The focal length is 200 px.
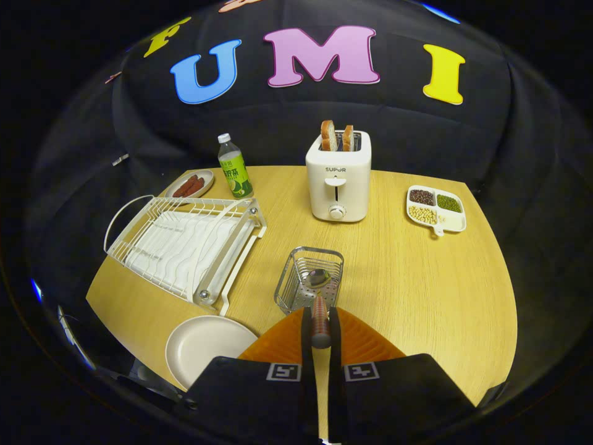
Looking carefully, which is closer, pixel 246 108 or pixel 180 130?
pixel 246 108

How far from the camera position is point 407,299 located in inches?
10.83

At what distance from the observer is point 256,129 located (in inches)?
25.56

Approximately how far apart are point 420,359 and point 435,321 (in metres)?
0.269

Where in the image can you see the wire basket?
(310, 279)

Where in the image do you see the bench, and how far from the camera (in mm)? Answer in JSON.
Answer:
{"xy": [417, 278], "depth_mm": 301}

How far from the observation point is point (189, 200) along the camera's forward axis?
0.472 metres

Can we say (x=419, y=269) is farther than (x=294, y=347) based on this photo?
Yes

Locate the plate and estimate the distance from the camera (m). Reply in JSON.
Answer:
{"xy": [202, 347], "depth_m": 0.255}

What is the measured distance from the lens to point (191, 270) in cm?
25.3

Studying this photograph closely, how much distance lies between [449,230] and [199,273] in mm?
542

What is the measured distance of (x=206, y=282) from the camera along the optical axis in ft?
0.921

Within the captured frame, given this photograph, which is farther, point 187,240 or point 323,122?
point 187,240

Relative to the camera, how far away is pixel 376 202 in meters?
0.472

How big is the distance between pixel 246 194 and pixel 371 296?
0.432m

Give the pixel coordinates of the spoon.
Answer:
[319,303]

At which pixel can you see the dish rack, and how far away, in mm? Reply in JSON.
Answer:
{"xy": [185, 247], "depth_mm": 436}

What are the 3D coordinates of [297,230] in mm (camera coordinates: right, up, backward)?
(2, -19, -444)

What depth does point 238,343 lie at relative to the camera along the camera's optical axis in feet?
0.846

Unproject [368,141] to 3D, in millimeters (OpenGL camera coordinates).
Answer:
(156, 212, -404)

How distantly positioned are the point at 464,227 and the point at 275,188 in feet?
1.695

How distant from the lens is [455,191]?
0.461 meters
